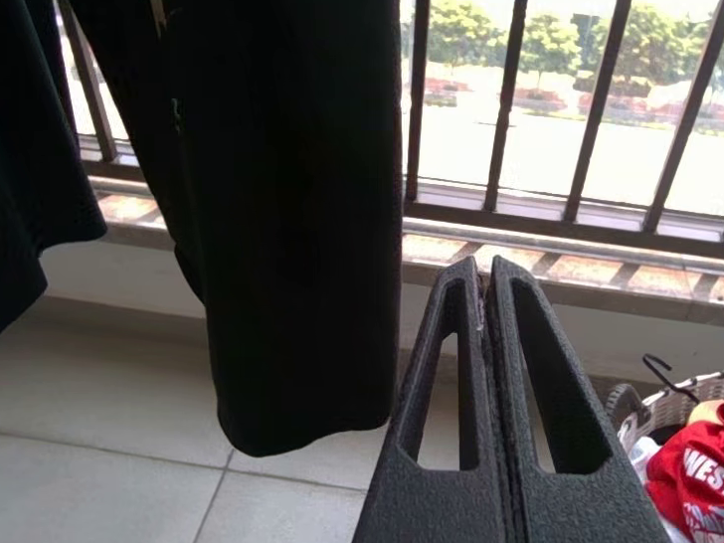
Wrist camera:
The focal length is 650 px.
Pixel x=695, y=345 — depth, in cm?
97.4
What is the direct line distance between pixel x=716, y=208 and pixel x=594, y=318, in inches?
10.3
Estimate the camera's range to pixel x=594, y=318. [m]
0.982
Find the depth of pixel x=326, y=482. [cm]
100.0
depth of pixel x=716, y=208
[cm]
97.2
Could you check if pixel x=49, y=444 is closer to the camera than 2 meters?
Yes
